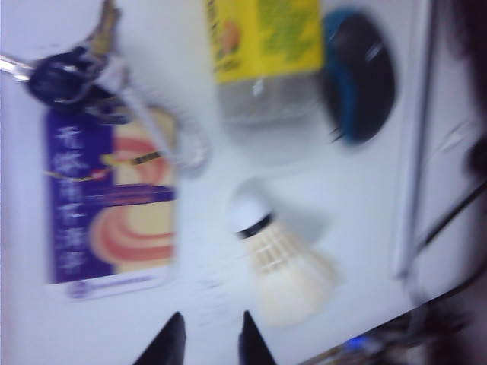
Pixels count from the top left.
Input: Counting items across the picture from one side, which side, right or left, should you count from for the mouse to be counted before the bottle at (266, 41)?
(A) left
(B) right
Output: (B)
Input: Which of the two gets the larger horizontal pixel coordinate, the bottle at (266, 41) or the mouse?
(A) the mouse
(B) the bottle
Output: (A)
